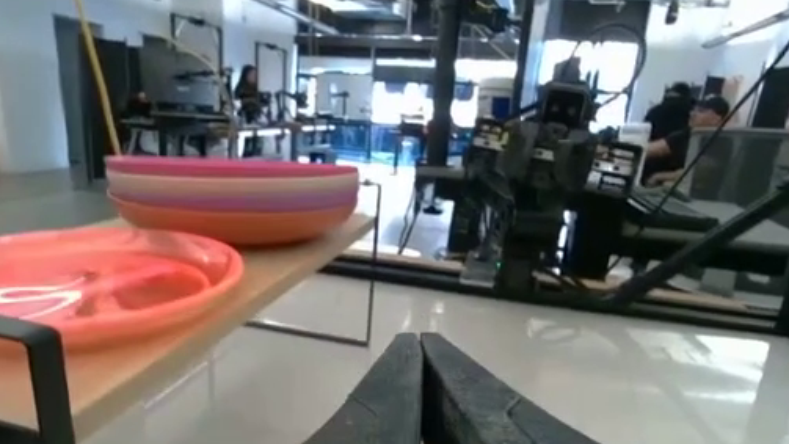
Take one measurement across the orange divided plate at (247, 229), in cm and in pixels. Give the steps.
Real size ≈ 15.3 cm
Edges: (124, 219), (340, 223)
Size in pixels = √((340 − 124)² + (223 − 219)²) = 216 px
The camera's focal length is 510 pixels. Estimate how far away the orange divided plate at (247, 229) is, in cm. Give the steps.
Distance = focal length × real size ÷ size in pixels = 510 × 15.3 ÷ 216 = 36.1 cm
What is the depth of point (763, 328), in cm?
67.5
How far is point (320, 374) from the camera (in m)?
0.509
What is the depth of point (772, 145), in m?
2.075
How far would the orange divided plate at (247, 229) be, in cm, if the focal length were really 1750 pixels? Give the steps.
Distance = focal length × real size ÷ size in pixels = 1750 × 15.3 ÷ 216 = 124.0 cm
